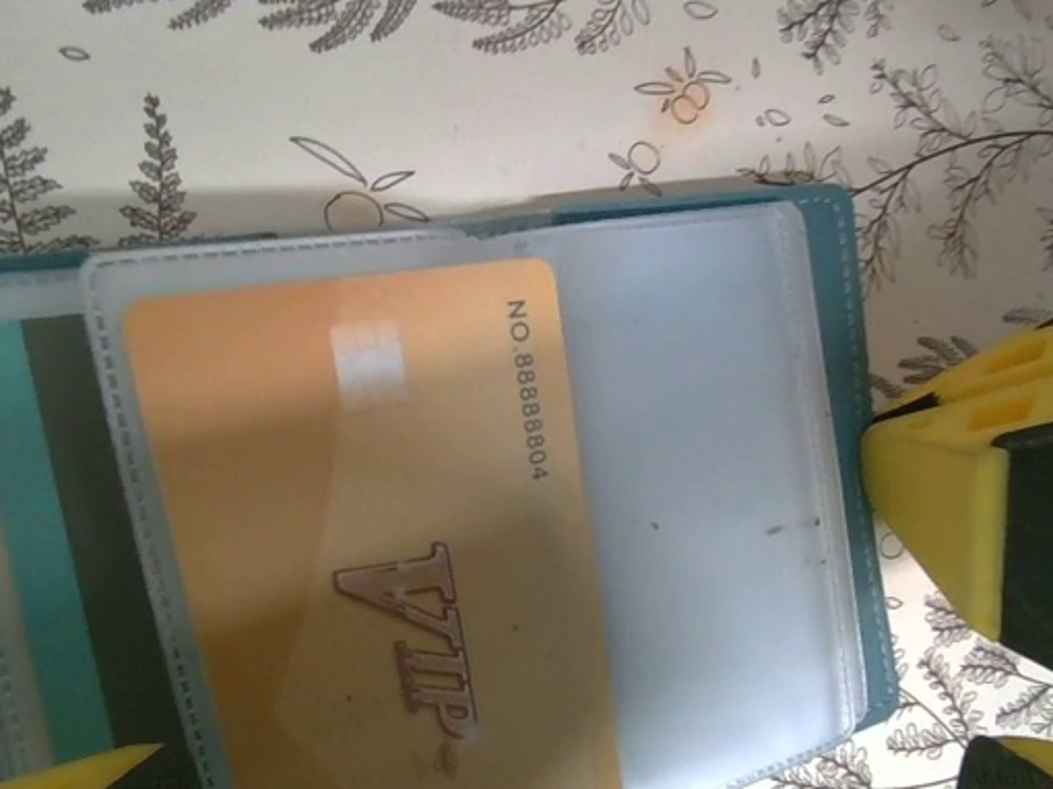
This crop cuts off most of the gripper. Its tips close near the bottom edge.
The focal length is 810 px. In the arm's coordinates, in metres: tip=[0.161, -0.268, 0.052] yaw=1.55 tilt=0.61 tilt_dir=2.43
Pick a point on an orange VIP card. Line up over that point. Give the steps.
Orange VIP card: pixel (370, 608)
Spot straight below the gripper: (516, 731)
Offset right in the picture ~ -0.021 m
Offset up in the picture ~ 0.019 m
Picture right, in the arm's axes = (cos(yaw), sin(yaw)) = (cos(1.55), sin(1.55)) = (0.021, 1.000)
Picture up, in the arm's axes = (-sin(yaw), cos(yaw)) = (-1.000, 0.021)
Move = offset right * picture right + offset up * picture up = -0.021 * (0.021, 1.000) + 0.019 * (-1.000, 0.021) = (-0.019, -0.021) m
Target = tip + move = (0.161, -0.268) + (-0.019, -0.021) = (0.142, -0.289) m
Distance to move = sqrt((-0.019)**2 + (-0.021)**2) = 0.028 m
Lined up before moving (within 0.02 m)? 0.028 >= 0.02, so no
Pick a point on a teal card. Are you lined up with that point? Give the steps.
Teal card: pixel (44, 548)
Spot straight below the gripper: (516, 731)
Offset right in the picture ~ -0.058 m
Offset up in the picture ~ 0.028 m
Picture right, in the arm's axes = (cos(yaw), sin(yaw)) = (cos(1.55), sin(1.55)) = (0.021, 1.000)
Picture up, in the arm's axes = (-sin(yaw), cos(yaw)) = (-1.000, 0.021)
Move = offset right * picture right + offset up * picture up = -0.058 * (0.021, 1.000) + 0.028 * (-1.000, 0.021) = (-0.029, -0.057) m
Target = tip + move = (0.161, -0.268) + (-0.029, -0.057) = (0.132, -0.325) m
Distance to move = sqrt((-0.029)**2 + (-0.057)**2) = 0.064 m
Lined up (within 0.02 m)? 0.064 >= 0.02, so no
